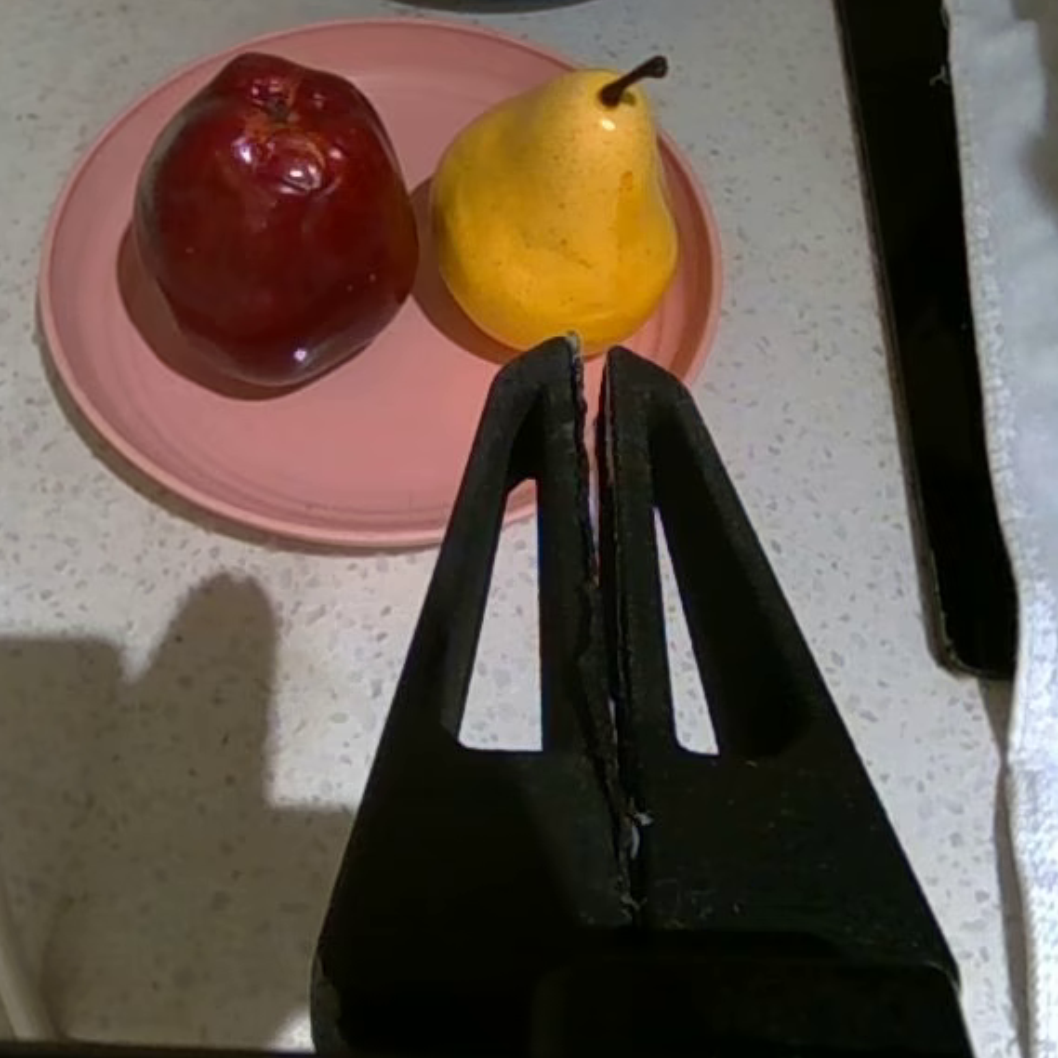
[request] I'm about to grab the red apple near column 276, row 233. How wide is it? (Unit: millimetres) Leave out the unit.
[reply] 68
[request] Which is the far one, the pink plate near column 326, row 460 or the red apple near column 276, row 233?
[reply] pink plate
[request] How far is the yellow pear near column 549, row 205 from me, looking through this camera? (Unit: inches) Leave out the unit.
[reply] 12.2
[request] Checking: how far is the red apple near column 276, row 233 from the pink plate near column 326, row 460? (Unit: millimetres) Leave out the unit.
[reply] 71
